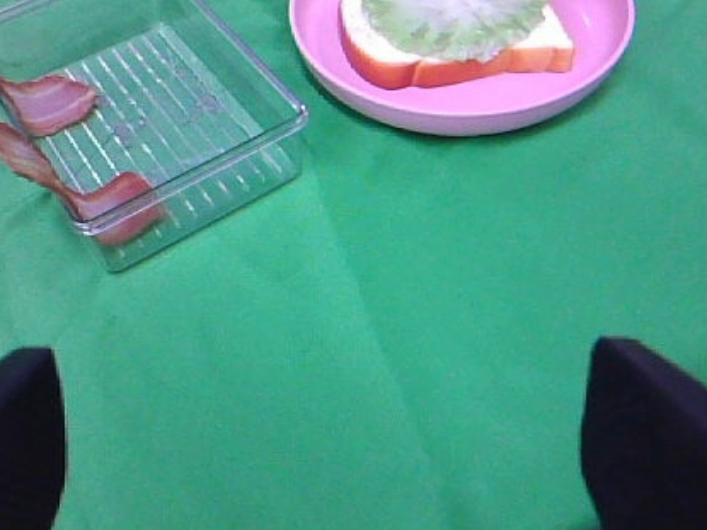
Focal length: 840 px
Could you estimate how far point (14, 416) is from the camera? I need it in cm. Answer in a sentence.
As far as I can tell, point (14, 416) is 10.2 centimetres from the camera.
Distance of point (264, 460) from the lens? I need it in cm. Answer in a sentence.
From the viewpoint of this photo, point (264, 460) is 38.1 centimetres away.
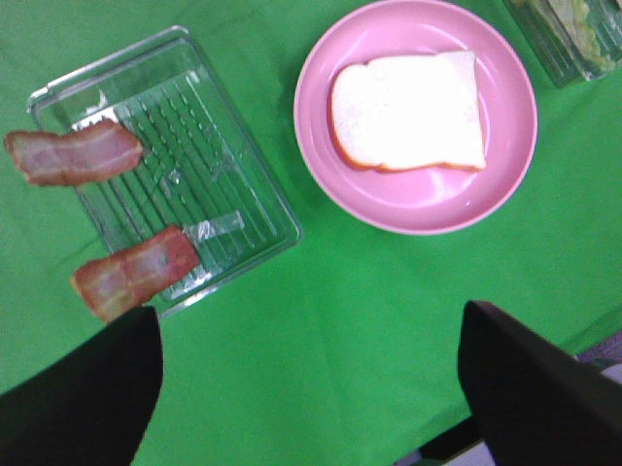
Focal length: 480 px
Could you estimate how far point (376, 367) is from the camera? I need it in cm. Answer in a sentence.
As far as I can tell, point (376, 367) is 41.6 centimetres from the camera.
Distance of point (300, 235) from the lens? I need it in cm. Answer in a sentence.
From the viewpoint of this photo, point (300, 235) is 41.6 centimetres away.
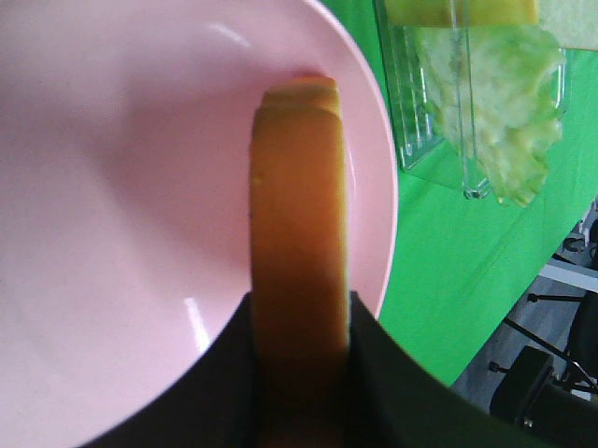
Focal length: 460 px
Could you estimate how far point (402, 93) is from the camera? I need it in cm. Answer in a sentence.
As far as I can tell, point (402, 93) is 25.4 centimetres from the camera.
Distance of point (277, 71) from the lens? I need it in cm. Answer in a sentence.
From the viewpoint of this photo, point (277, 71) is 18.0 centimetres away.
